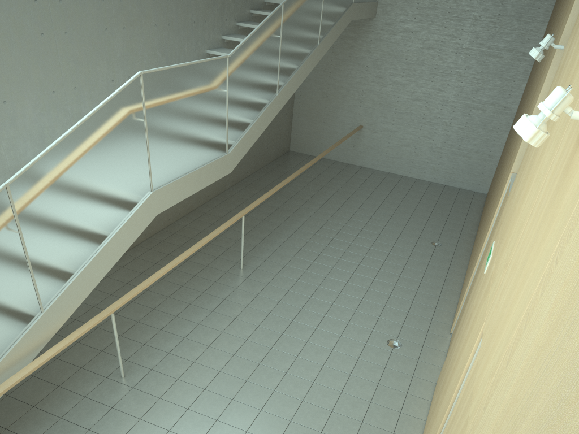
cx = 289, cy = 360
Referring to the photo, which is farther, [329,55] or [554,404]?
[329,55]

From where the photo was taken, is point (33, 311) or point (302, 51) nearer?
point (33, 311)

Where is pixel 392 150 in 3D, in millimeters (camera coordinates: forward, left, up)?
(10744, -2308, 4702)

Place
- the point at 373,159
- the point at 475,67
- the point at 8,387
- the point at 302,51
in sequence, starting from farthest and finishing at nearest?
the point at 373,159
the point at 475,67
the point at 302,51
the point at 8,387

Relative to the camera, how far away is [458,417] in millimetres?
2631

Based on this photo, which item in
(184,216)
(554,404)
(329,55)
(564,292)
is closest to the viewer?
(554,404)

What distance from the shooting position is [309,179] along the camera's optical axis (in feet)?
33.4

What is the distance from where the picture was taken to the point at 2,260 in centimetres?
336

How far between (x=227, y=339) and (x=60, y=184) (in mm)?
2507

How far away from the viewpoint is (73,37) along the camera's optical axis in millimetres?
5100

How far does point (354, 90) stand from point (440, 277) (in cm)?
556

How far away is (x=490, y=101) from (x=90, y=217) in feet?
29.0

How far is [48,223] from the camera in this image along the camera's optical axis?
11.9 ft

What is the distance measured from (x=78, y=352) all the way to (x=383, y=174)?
8271 millimetres

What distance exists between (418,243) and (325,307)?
280 cm

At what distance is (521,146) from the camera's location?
4.72 m

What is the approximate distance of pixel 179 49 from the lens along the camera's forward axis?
674 centimetres

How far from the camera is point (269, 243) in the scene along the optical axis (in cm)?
768

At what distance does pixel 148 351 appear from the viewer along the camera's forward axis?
536 cm

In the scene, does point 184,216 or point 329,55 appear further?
point 329,55

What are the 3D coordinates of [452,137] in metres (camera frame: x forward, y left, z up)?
(10.14, -3.44, 4.71)

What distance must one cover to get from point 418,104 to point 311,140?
2.53 m

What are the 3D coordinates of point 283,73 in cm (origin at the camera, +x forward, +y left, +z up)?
(652, 8, 390)
